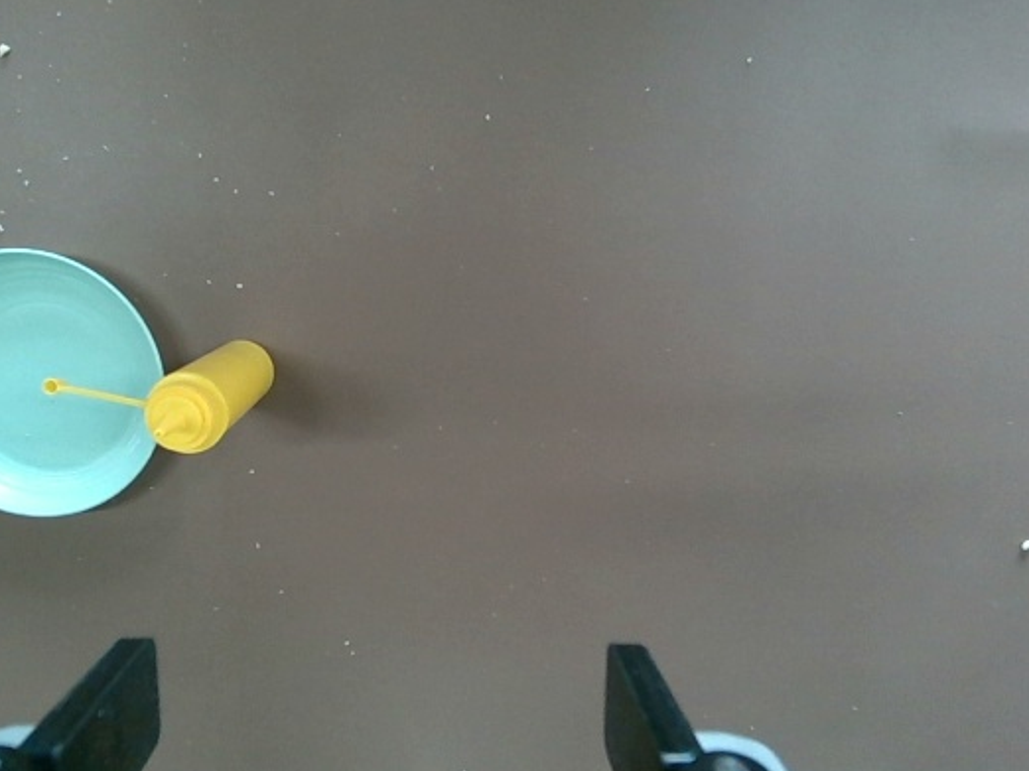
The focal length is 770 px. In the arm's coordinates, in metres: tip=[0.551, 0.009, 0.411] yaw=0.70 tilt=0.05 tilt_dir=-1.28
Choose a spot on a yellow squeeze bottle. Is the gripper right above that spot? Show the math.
Yellow squeeze bottle: pixel (202, 399)
Where the gripper would land: (431, 375)
Gap right in the image ≈ -0.126 m
Gap up in the image ≈ 0.008 m (measured in the arm's xy plane; from this camera angle, the point appears below the landing spot)
Image right, in the arm's axes = (cos(yaw), sin(yaw)) = (cos(0.70), sin(0.70)) = (0.765, 0.644)
Image up, in the arm's axes = (-sin(yaw), cos(yaw)) = (-0.644, 0.765)
Move = gap right · image right + gap up · image up = -0.126 · (0.765, 0.644) + 0.008 · (-0.644, 0.765) = (-0.102, -0.075) m
Goal = tip + move = (0.551, 0.009) + (-0.102, -0.075) = (0.449, -0.066) m
Distance to move = √((-0.102)² + (-0.075)²) = 0.127 m
Lined up (within 0.02 m)? 0.127 ≥ 0.02, so no
